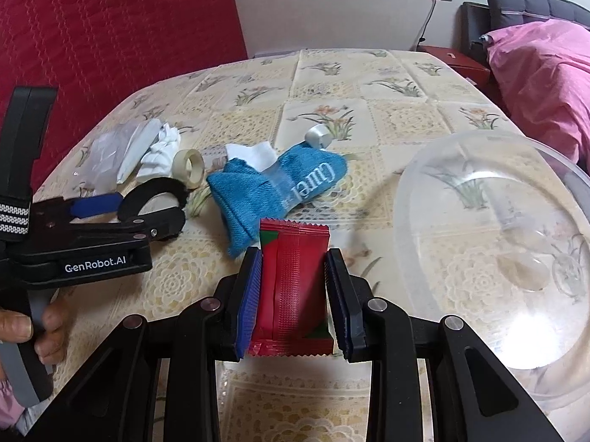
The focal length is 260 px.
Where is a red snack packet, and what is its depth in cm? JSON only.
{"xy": [292, 325], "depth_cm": 10.0}
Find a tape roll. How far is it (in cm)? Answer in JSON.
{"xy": [181, 164], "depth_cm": 21.0}
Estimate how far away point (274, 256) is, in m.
0.117
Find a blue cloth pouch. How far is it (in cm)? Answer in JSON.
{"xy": [247, 196], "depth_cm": 16.3}
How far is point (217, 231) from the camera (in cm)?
19.1
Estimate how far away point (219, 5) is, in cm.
126.3
